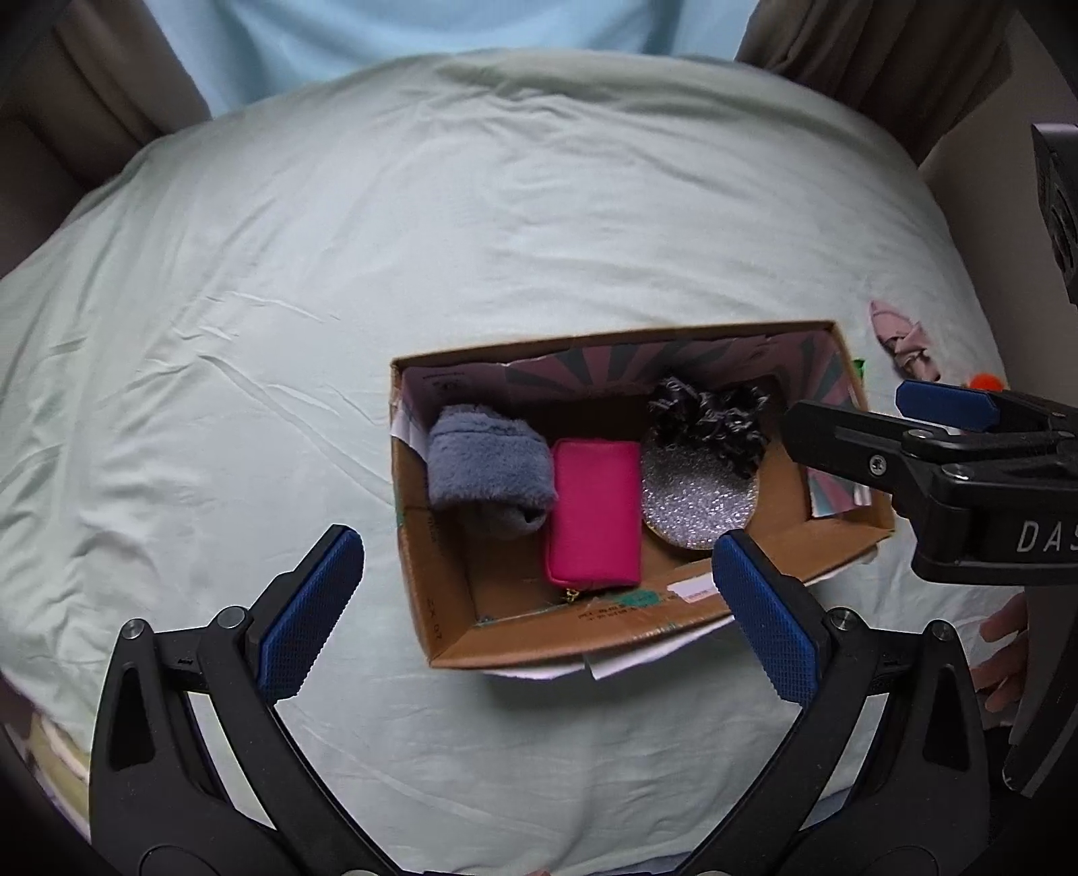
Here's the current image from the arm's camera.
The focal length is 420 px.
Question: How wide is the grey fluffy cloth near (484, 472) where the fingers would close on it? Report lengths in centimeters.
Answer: 6.8 centimeters.

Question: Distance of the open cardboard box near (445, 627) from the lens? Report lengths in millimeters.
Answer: 202 millimeters.

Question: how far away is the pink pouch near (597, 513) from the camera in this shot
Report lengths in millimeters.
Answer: 252 millimeters.

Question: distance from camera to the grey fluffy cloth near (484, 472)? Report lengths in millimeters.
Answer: 212 millimeters.

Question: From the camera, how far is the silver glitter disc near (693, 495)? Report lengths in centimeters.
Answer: 27.8 centimeters.

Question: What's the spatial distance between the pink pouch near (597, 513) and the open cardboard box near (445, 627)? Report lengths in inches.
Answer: 4.5 inches.

